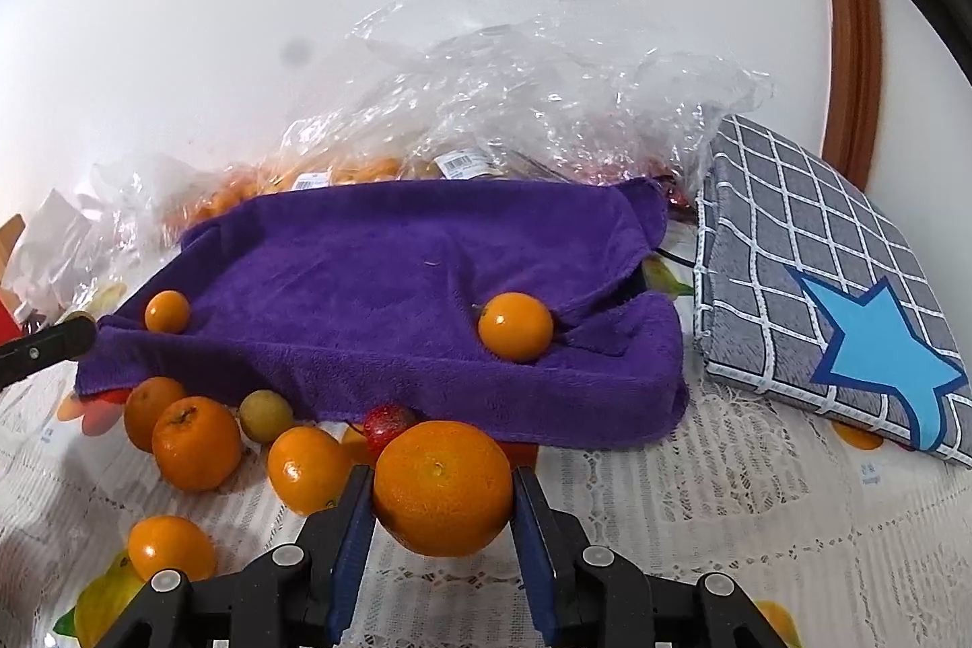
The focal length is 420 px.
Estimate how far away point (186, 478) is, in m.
0.15
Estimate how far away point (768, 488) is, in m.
0.13
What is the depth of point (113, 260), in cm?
33.7
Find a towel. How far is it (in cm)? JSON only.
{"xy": [342, 301], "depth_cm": 24.9}
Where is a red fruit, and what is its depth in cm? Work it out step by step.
Pixel: (388, 419)
Opposite edges: (366, 440), (403, 407)
Size in the image = √((403 - 366)² + (440 - 407)²) = 50 px
True size ≈ 2.0 cm
Depth = focal length · true size / size in the image = 420 · 2.0 / 50 = 16.8 cm
